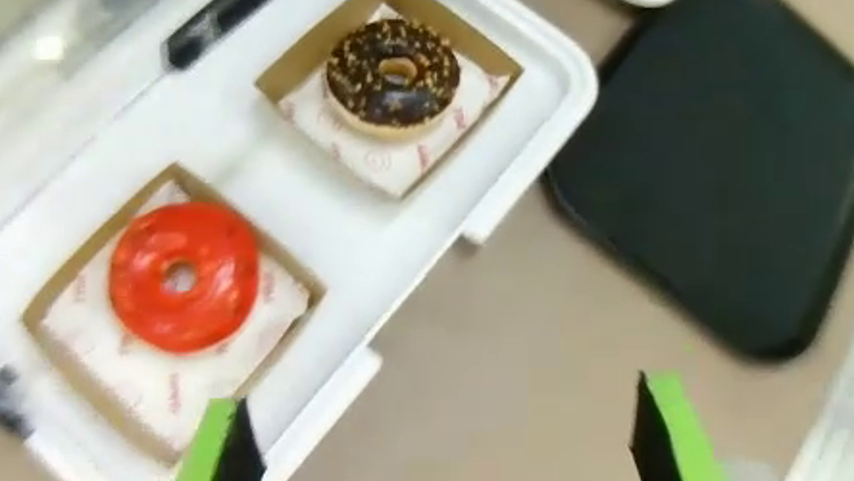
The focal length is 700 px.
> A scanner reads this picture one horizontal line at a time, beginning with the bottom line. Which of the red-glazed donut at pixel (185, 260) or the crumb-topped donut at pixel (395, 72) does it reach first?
the red-glazed donut
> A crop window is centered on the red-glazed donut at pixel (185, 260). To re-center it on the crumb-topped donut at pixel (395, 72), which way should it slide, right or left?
right
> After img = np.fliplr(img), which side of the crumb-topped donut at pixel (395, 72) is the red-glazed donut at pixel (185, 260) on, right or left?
right
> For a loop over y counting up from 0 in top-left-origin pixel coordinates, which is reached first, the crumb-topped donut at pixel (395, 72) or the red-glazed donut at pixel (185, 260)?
the crumb-topped donut
